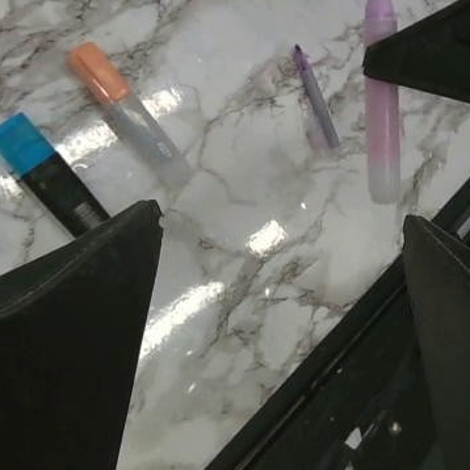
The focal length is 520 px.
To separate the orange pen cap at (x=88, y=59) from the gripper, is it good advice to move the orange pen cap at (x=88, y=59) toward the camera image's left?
yes
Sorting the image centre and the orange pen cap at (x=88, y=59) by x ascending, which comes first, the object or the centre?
the object
